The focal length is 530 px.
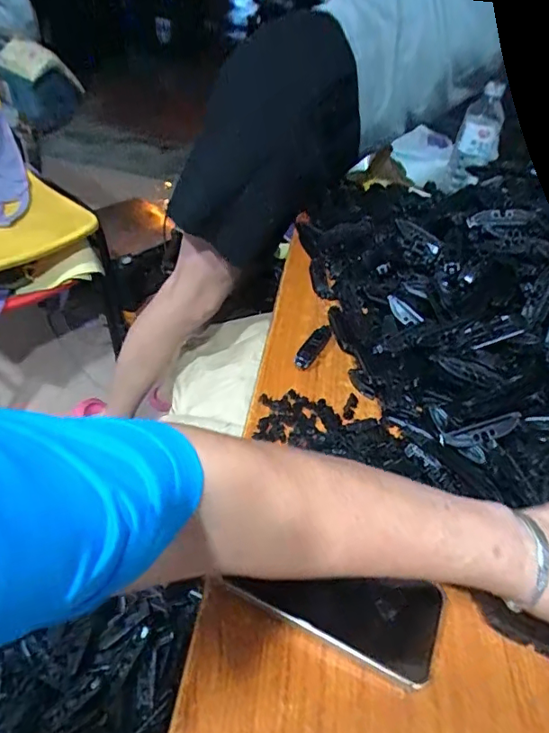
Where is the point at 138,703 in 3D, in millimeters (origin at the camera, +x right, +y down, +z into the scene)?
(-162, 400, 626)

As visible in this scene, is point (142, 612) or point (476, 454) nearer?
point (476, 454)

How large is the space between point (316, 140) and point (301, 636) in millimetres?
770

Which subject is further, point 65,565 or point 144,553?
point 144,553

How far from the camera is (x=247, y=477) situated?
26.9 centimetres

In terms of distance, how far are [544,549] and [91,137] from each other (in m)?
2.572

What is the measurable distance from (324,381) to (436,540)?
0.293 metres

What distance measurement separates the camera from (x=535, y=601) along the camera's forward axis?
13.36 inches

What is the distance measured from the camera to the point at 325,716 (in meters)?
0.341

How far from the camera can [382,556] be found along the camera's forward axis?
1.001 feet

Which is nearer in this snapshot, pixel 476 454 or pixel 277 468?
pixel 277 468

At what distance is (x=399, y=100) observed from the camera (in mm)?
863

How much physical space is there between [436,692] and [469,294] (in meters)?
0.392

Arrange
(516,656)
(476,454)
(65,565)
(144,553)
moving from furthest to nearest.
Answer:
1. (476,454)
2. (516,656)
3. (144,553)
4. (65,565)

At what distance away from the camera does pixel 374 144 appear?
0.924m

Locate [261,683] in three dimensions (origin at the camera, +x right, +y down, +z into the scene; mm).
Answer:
(-9, 209, 348)

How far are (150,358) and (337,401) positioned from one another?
49.5 cm

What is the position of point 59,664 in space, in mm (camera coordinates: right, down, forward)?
(-259, 359, 637)

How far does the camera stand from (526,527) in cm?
35.7

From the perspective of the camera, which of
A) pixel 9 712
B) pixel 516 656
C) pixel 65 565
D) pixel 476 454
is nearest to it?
pixel 65 565

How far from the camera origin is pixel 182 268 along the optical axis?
2.840ft

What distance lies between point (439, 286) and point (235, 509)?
1.534 feet

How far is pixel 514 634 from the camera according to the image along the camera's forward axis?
0.397 metres
